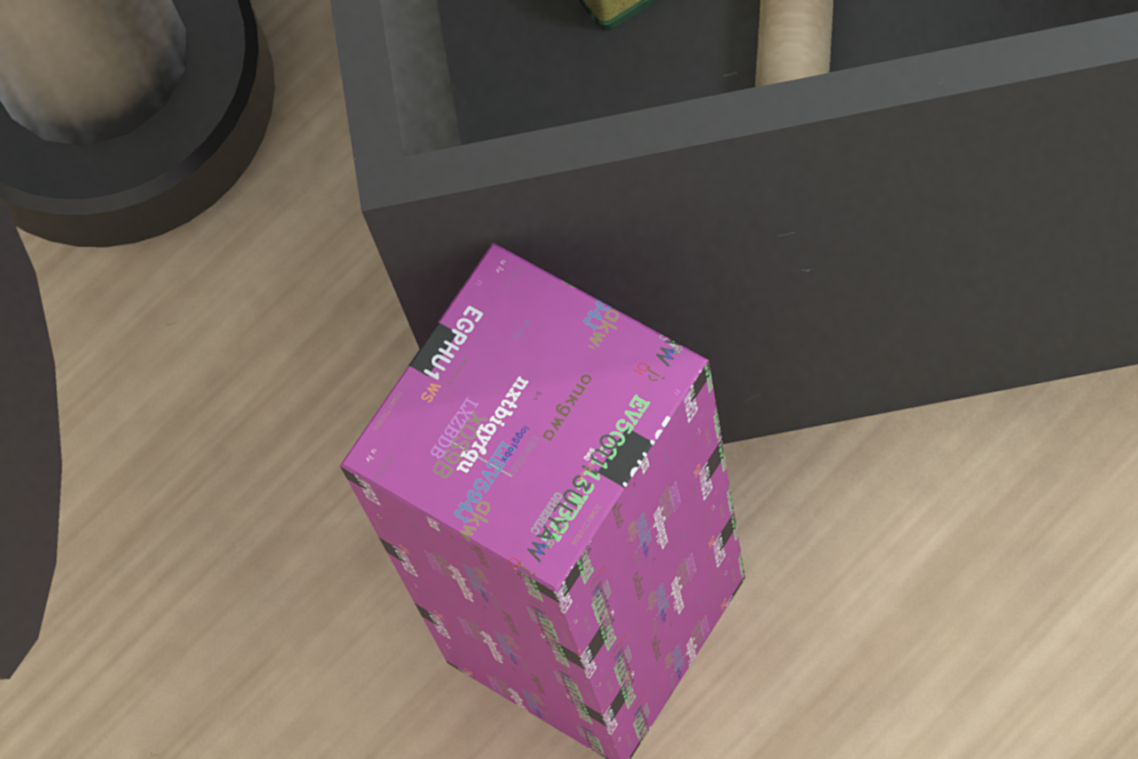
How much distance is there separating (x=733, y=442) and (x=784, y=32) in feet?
0.464

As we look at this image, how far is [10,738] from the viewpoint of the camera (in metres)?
0.920

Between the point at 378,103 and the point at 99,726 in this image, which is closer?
the point at 378,103

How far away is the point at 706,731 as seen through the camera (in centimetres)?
89.5

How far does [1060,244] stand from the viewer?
0.825 meters

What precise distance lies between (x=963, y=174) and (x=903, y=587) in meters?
0.184

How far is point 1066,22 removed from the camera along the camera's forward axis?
972mm

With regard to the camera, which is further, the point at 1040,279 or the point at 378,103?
the point at 1040,279

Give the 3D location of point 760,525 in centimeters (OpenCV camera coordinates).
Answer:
(6.3, 4.8, 91.9)

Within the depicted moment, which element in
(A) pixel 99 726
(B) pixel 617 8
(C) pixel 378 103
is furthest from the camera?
(B) pixel 617 8

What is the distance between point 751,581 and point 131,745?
8.29 inches

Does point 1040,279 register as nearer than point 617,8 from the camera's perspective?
Yes

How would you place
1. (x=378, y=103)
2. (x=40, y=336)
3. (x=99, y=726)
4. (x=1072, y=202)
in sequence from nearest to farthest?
(x=40, y=336)
(x=378, y=103)
(x=1072, y=202)
(x=99, y=726)

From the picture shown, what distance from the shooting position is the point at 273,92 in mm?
994

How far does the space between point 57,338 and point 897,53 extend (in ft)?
1.016

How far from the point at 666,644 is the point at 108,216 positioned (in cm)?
25.4

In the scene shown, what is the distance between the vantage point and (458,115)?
0.985 meters

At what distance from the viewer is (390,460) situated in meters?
0.736

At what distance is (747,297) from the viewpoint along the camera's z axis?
823mm

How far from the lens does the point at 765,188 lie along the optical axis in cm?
75.8

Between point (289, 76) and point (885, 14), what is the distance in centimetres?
21.4

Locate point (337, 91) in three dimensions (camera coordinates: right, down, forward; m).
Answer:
(-0.083, -0.103, 0.997)

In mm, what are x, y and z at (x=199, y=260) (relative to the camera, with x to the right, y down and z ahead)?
(-130, -42, 978)
